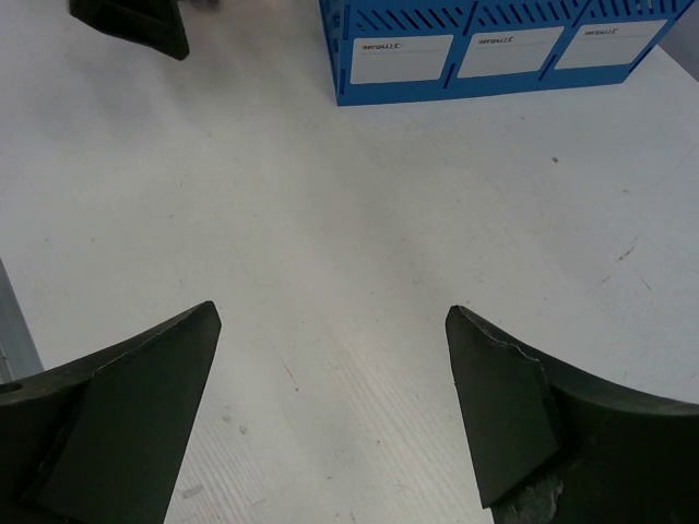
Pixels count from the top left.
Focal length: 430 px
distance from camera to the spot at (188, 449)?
approx. 30.5 centimeters

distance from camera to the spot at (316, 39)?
approx. 45.4 centimeters

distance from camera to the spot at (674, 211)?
approx. 40.9 centimeters

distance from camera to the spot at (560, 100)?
approx. 44.8 centimeters

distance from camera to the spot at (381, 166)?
approx. 40.3 centimeters

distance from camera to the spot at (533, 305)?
approx. 36.4 centimeters

